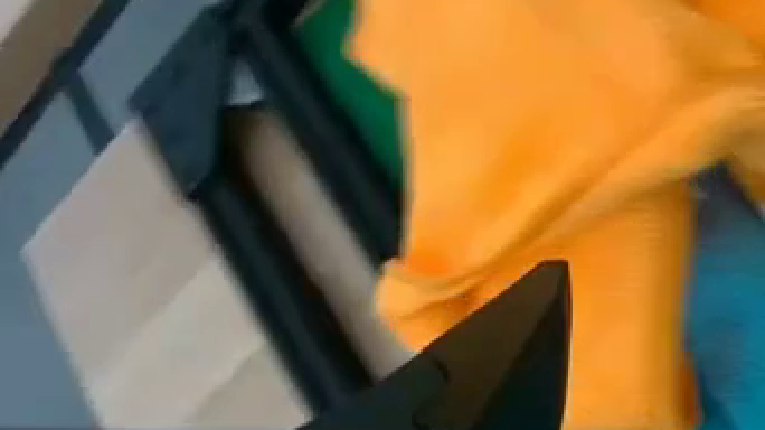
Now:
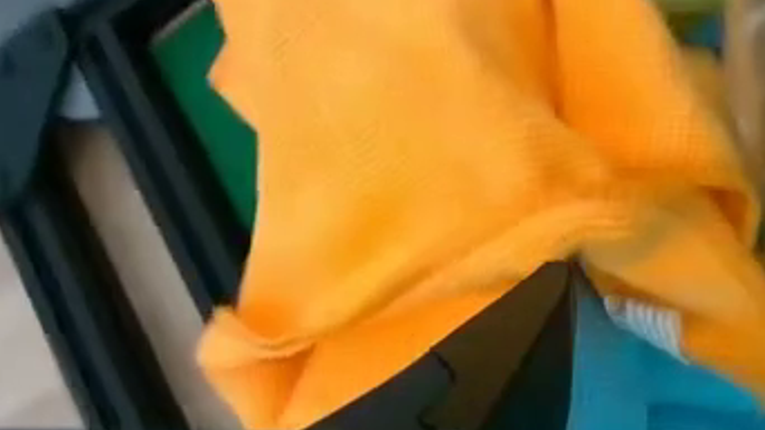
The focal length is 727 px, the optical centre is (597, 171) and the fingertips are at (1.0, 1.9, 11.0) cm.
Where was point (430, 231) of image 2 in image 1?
[577, 149]
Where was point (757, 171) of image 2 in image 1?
out of view
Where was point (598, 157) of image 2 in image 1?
[743, 43]
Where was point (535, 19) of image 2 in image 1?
out of view
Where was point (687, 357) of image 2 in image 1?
out of view
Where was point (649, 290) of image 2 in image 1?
out of view
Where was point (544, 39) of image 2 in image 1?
out of view
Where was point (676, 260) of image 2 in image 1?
out of view
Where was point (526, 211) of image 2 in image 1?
[673, 109]
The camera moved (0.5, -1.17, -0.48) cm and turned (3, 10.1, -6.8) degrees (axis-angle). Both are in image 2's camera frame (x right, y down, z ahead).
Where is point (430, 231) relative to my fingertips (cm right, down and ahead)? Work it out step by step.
In image 1: (577, 149)
Lens distortion: small
Without the rotation = (577, 149) rotated by (-3, -10.1, 6.8) degrees = (448, 177)
Disparity in y = 177 - 231 = -54 px
Pixels from centre = 177 - 171 = 6 px
Depth = (focal length · move down - pixels from centre · move ahead) / disparity = (727 · (-1.17) - 6 · (-0.48)) / (-54) = (-850.59 - (-2.88)) / (-54) = -847.71 / (-54) = 15.7 cm
Right of the camera = (x - centre x) · depth / focal length = (430 - 597) · 15.7 / 727 = -3.6 cm
Down from the camera = (y - centre y) · depth / focal length = (231 - 171) · 15.7 / 727 = 1.3 cm
From the fingertips = (right, down, depth) - fingertips = (-3.6, 1.3, 15.7) - (1.0, 1.9, 11.0) = (-4.6, -0.6, 4.7) cm
Between the fingers? no
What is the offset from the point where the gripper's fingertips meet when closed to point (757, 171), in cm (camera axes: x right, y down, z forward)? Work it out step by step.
In image 1: out of view, so can't triangulate
Depth ≈ 15.2 cm
Right of the camera = (x - centre x) · depth / focal length = (757 - 597) · 15.2 / 727 = 3.3 cm
Down from the camera = (y - centre y) · depth / focal length = (171 - 171) · 15.2 / 727 = 0.0 cm
From the fingertips = (right, down, depth) - fingertips = (3.3, 0.0, 15.2) - (1.0, 1.9, 11.0) = (2.3, -1.9, 4.2) cm
Between the fingers? no
